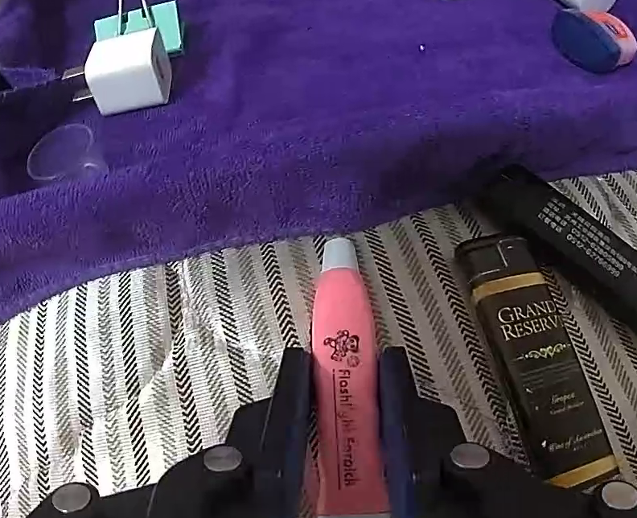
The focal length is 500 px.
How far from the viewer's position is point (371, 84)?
18.6 cm

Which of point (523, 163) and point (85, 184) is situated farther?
point (523, 163)

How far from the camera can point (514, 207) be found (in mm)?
141

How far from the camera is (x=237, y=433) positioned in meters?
0.091

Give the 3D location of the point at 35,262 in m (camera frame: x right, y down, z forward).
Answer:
(-0.086, 0.002, 0.132)

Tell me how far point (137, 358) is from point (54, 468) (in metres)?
0.042

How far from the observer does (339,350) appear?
0.119 meters

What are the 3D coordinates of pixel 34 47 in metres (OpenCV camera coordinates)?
(-0.134, -0.096, 0.188)

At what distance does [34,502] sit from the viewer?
10.9 cm

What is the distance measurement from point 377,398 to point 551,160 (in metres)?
0.097

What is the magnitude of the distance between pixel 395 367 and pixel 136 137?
0.428 feet

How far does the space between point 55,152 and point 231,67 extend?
0.082 meters

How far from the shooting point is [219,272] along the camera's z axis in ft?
0.482

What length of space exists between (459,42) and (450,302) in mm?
131

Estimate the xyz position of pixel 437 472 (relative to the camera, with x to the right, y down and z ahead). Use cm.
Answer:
(2.0, 3.7, 7.7)

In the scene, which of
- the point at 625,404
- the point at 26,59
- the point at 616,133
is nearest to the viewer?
the point at 625,404

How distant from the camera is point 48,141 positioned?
0.585 feet

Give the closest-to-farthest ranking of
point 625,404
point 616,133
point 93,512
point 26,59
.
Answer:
point 93,512 < point 625,404 < point 616,133 < point 26,59

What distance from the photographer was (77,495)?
0.227ft

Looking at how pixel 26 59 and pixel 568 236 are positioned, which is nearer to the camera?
pixel 568 236

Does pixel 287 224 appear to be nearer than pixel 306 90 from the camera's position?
Yes

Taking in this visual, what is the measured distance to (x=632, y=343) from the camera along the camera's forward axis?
0.409 feet
